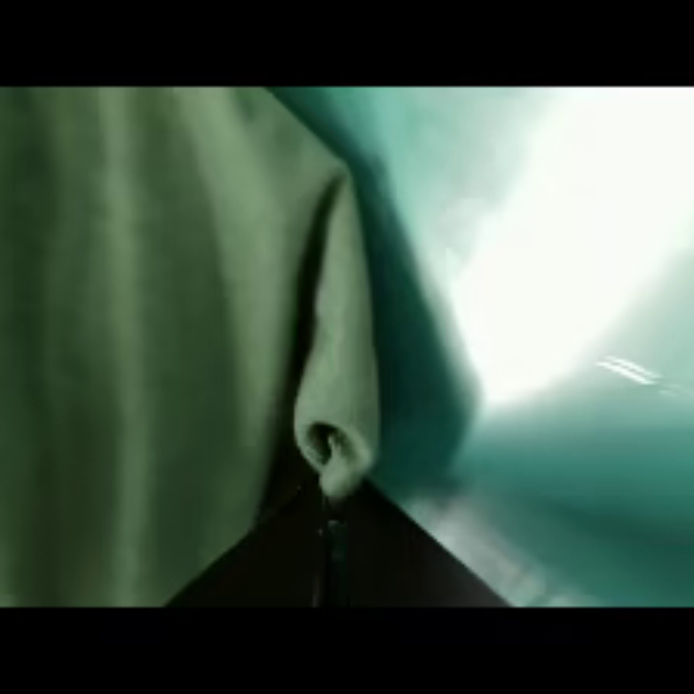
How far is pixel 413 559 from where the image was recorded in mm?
120

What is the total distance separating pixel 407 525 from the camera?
0.129 m

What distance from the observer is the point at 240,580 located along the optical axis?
0.111m
